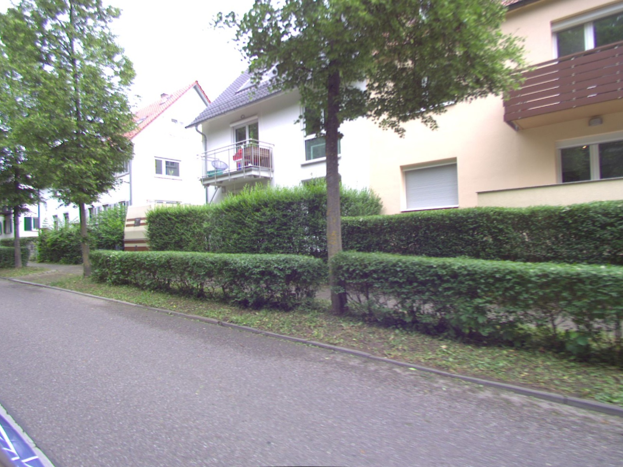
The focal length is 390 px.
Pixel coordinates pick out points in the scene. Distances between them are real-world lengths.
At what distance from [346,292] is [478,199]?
11.8 feet

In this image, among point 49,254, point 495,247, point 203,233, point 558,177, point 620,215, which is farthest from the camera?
point 49,254

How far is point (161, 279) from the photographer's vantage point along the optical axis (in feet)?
31.0

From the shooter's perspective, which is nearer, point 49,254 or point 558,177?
point 558,177

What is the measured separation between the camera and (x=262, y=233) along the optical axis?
1172cm

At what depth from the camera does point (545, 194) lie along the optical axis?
26.0ft

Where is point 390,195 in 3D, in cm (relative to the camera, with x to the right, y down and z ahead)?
(248, -117, 1228)

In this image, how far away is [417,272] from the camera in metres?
5.03

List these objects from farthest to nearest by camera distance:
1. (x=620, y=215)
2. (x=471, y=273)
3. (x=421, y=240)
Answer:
1. (x=421, y=240)
2. (x=620, y=215)
3. (x=471, y=273)

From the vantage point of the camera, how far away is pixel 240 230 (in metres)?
12.3

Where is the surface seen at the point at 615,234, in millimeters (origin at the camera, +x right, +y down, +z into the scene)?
(4913, 17, 6363)

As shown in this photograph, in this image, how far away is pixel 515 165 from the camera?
1005 centimetres

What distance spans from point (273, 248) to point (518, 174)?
6.87 m

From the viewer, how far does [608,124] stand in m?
8.85

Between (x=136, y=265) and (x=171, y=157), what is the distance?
17261mm

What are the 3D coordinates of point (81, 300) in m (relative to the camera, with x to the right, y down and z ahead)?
(-5.80, 1.63, 9.69)

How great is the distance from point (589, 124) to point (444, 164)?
3.51 m

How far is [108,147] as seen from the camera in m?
11.8

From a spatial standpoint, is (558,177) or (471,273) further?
(558,177)

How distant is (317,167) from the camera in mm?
14133

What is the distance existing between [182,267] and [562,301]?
22.7ft

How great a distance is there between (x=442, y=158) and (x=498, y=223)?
417 cm

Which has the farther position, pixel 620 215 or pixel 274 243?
pixel 274 243
